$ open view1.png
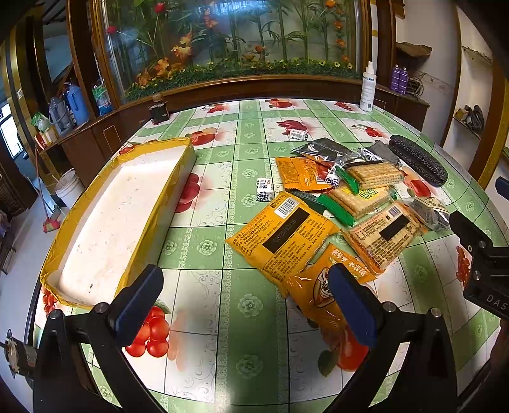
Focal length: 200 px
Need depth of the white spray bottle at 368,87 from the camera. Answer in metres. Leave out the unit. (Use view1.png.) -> 0.427
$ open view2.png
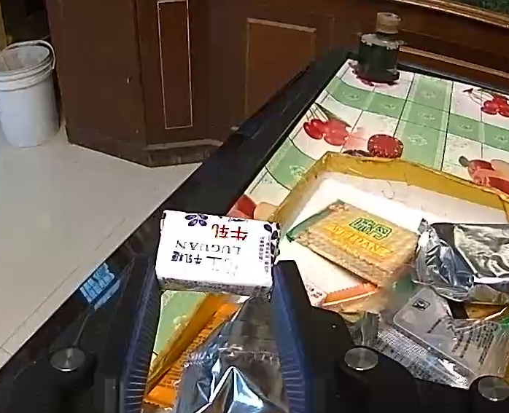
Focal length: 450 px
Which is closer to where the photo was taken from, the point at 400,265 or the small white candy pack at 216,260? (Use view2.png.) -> small white candy pack at 216,260
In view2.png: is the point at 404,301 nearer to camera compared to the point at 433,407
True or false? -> false
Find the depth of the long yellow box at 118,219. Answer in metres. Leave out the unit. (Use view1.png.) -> 0.253
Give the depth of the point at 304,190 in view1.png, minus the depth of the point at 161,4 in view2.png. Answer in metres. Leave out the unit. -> -1.055
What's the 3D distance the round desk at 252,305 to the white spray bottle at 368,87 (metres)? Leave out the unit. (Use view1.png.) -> 0.648
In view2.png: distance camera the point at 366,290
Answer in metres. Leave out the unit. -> 0.290
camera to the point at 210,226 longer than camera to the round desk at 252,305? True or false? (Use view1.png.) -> true
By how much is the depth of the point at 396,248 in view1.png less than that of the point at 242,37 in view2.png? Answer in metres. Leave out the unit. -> 1.206
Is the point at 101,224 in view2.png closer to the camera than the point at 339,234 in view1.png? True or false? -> false
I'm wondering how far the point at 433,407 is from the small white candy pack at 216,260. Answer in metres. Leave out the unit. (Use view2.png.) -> 0.068
